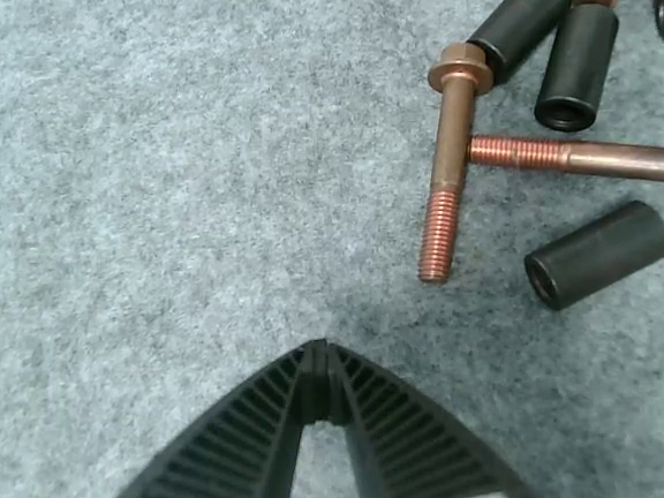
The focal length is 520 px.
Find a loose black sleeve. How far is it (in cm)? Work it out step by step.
Pixel: (598, 254)
Opposite edges: (583, 225), (613, 282)
Size in the image = √((613 - 583)² + (282 - 225)²) = 64 px
True size ≈ 1.7 cm
Distance = focal length × true size / size in the image = 520 × 1.7 / 64 = 13.8 cm
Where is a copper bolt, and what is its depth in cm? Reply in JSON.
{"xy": [446, 161], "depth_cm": 15.9}
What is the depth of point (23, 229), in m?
0.19
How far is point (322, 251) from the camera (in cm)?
16.9
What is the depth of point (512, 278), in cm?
15.7
